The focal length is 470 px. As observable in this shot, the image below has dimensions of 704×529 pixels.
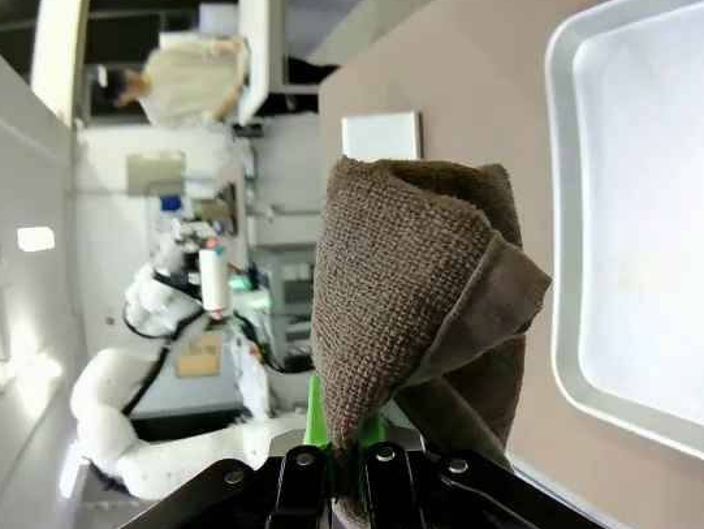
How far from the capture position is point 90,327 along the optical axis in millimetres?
5268

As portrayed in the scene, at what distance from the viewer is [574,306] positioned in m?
0.417

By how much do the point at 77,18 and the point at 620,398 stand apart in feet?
20.340

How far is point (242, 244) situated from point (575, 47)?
2.083 m

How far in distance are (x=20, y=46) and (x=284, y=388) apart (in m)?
5.011

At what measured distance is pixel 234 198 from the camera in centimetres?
231.1

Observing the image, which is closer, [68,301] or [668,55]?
[668,55]

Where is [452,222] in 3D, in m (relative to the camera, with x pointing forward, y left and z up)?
(0.106, -0.023, 0.010)

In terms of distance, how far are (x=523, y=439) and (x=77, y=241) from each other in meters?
5.830

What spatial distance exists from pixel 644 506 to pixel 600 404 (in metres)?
0.113

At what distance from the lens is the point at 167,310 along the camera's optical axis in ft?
3.271

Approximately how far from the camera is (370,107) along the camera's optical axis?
82.8 centimetres

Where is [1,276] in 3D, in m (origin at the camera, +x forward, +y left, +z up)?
(2.841, 2.576, -0.096)

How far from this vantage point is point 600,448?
0.398 meters

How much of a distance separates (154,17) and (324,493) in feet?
21.048

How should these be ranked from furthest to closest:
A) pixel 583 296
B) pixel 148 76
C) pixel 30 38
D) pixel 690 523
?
1. pixel 30 38
2. pixel 148 76
3. pixel 583 296
4. pixel 690 523

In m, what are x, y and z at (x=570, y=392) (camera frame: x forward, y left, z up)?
(0.401, -0.204, -0.119)

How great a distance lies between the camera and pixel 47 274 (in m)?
4.023

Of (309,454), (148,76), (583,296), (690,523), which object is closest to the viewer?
(309,454)

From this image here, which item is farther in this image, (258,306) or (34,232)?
(34,232)

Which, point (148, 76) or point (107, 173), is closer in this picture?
point (148, 76)

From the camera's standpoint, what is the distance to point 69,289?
4810 millimetres

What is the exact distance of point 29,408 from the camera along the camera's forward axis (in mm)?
3014
